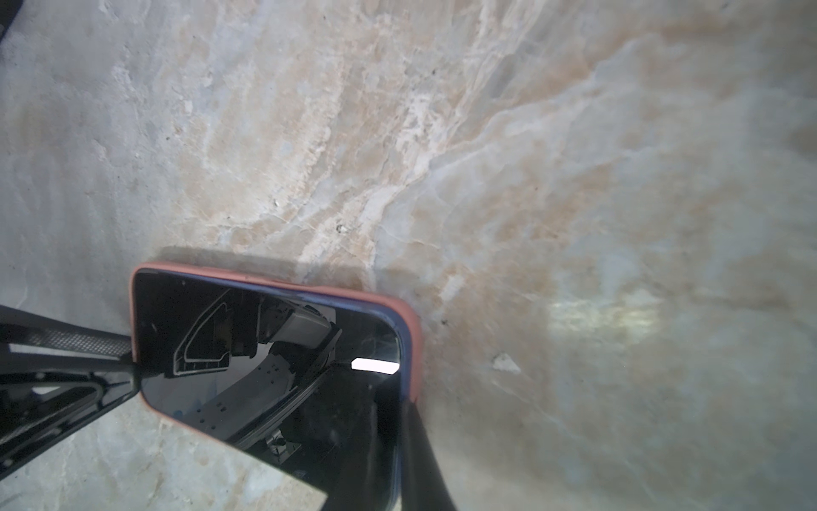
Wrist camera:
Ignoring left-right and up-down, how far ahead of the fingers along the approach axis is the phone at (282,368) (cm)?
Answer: About 2.6 centimetres.
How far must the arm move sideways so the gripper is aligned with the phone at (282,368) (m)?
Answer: Left: 0.043 metres.
